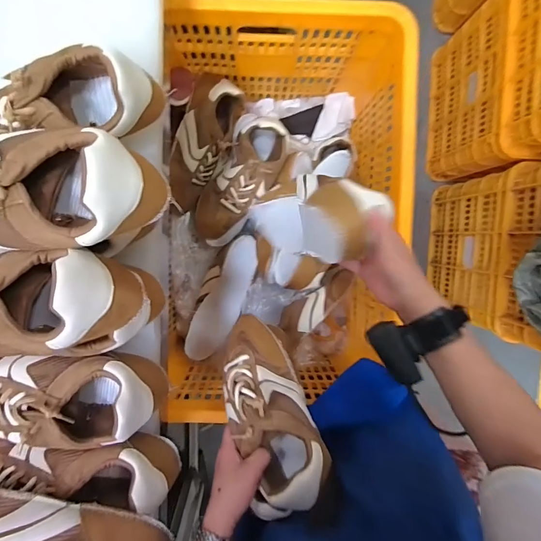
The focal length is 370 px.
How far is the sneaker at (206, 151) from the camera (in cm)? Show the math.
Edge pixels: (226, 78), (174, 205)
Real size parallel to the image plane ≈ 26.0 cm
Size in the image = √((226 − 174)² + (205 − 78)²) = 137 px
Depth = focal length × real size / size in the image = 370 × 26.0 / 137 = 70.2 cm
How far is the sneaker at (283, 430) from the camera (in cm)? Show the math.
Edge pixels: (245, 314), (299, 511)
Real size parallel to the image plane ≈ 26.5 cm
Size in the image = √((299 − 245)² + (511 − 314)²) = 204 px
Depth = focal length × real size / size in the image = 370 × 26.5 / 204 = 48.1 cm
